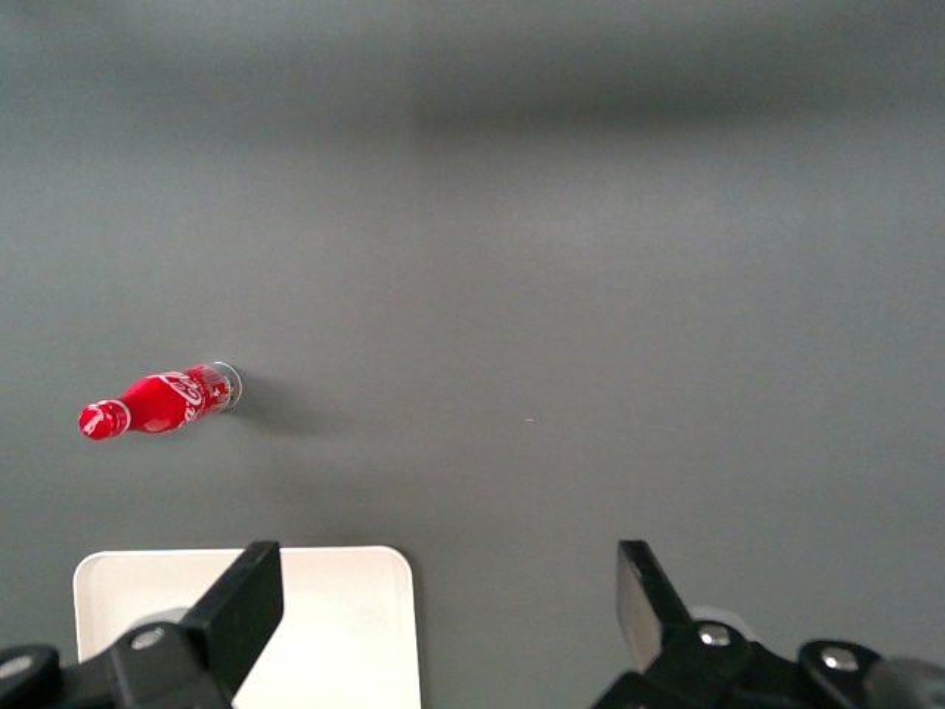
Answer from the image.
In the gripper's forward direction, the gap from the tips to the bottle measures 0.325 metres.
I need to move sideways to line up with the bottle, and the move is 0.264 metres left.
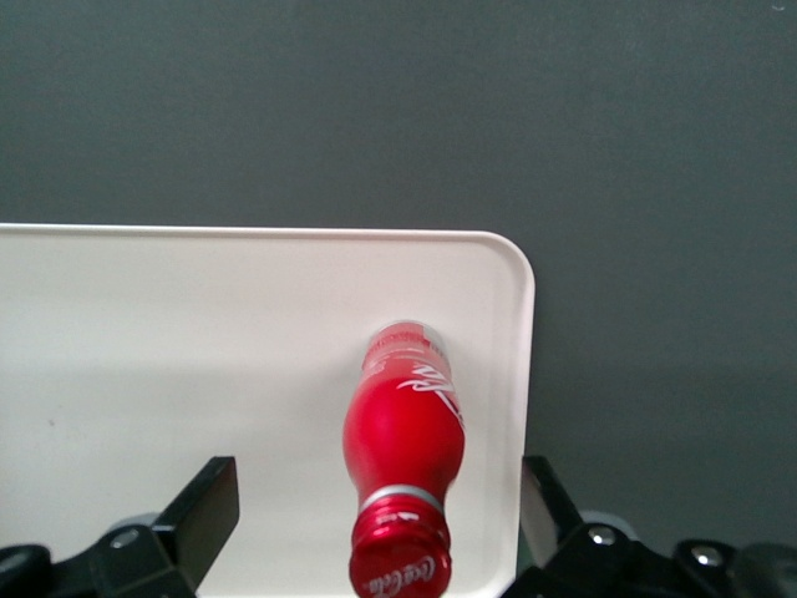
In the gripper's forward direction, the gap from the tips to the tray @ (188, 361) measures 0.151 metres.
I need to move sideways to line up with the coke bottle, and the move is 0.009 metres right.
